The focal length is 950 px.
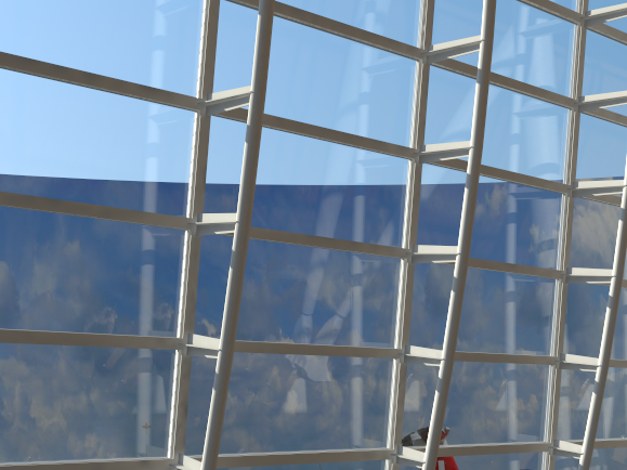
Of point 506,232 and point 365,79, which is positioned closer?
point 365,79

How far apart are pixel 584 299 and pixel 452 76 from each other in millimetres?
3636

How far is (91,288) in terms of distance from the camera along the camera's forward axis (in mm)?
8490

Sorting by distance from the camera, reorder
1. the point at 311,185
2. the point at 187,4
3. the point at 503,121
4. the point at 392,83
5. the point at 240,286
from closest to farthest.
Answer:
the point at 240,286 < the point at 187,4 < the point at 311,185 < the point at 392,83 < the point at 503,121

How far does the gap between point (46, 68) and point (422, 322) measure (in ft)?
16.0

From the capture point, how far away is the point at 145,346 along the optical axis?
8.69 metres

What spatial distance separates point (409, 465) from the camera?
10223 millimetres

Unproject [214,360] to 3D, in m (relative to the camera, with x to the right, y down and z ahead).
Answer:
(-0.94, 1.20, 9.19)

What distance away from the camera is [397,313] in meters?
10.6

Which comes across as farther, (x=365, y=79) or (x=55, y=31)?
(x=365, y=79)

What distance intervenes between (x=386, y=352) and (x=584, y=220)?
385 cm

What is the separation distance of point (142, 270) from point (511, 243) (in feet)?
16.2

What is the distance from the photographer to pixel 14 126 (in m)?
8.15

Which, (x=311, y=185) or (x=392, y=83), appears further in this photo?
(x=392, y=83)

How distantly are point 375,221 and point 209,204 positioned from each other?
204 cm

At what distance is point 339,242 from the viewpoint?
10004mm

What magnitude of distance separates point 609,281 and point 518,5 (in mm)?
3569

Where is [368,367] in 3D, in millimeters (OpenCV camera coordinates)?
(600, 1444, 10304)

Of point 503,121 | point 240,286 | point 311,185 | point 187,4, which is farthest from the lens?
point 503,121

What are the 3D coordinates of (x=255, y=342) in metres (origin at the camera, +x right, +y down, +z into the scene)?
(-0.57, 1.06, 9.37)

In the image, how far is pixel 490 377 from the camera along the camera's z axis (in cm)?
1142

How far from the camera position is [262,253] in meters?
9.53

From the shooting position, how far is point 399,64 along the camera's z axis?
10639 millimetres
